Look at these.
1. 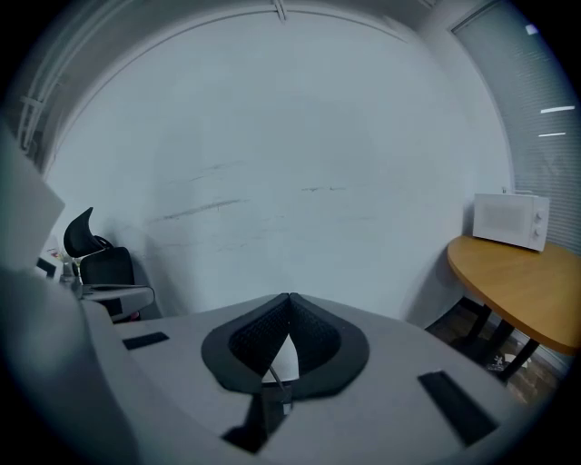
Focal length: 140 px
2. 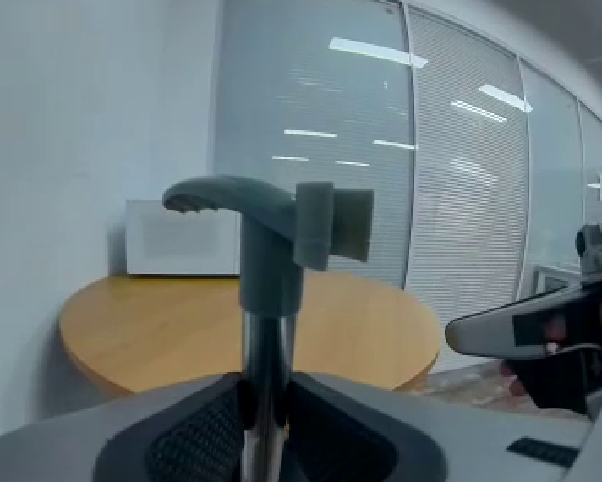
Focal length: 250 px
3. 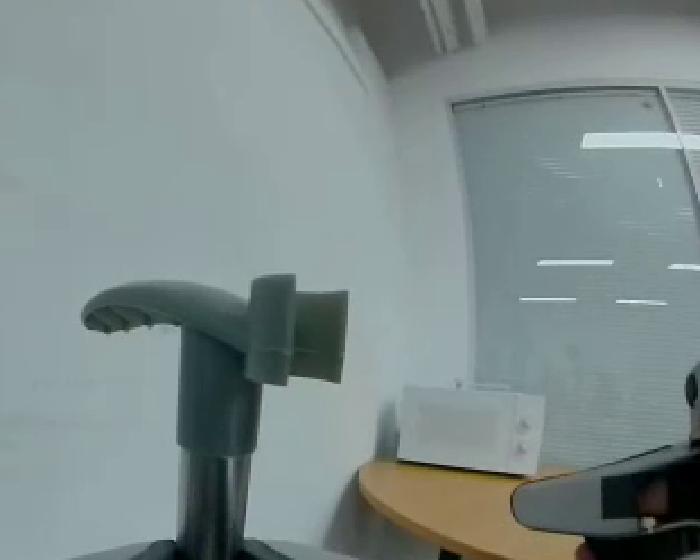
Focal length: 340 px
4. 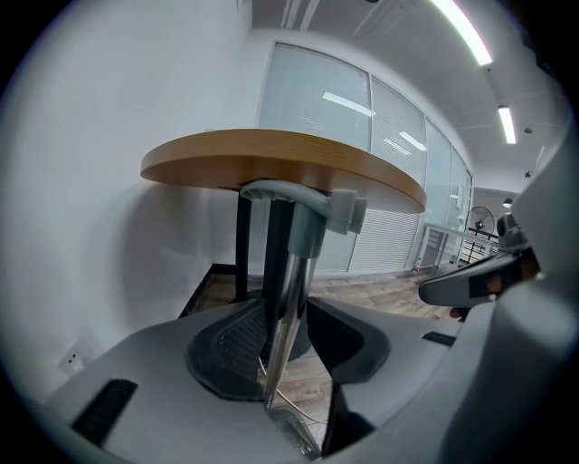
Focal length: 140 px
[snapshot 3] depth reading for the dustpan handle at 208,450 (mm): 74
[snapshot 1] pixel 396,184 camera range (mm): 411
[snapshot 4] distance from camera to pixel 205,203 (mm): 883
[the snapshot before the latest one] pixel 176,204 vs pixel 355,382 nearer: pixel 176,204
